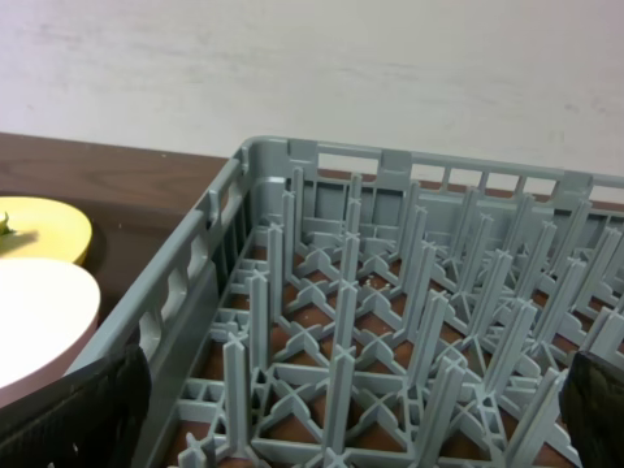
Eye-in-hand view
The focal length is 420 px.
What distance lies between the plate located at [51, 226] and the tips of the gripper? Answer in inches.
16.5 inches
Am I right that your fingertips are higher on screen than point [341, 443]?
yes
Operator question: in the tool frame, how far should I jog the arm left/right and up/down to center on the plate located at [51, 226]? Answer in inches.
left 11.4 inches, down 3.5 inches
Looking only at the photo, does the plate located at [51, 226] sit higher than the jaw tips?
yes
